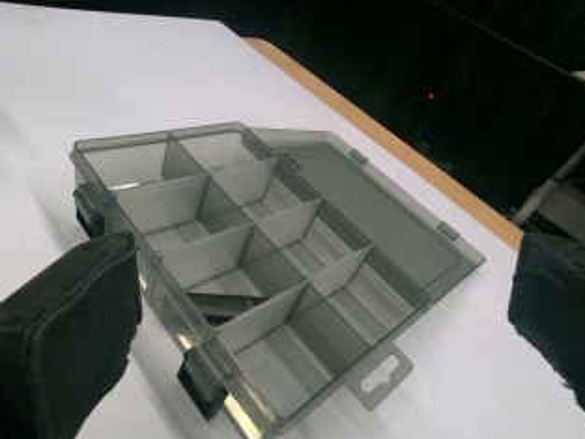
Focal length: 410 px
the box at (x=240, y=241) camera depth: 10 inches.
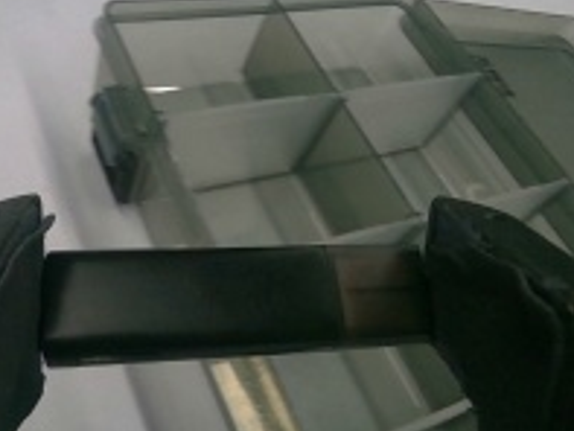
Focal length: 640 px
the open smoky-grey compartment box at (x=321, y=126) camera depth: 8 inches.
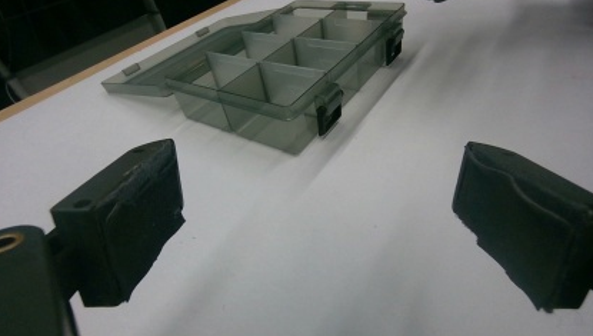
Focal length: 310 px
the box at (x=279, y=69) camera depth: 9 inches.
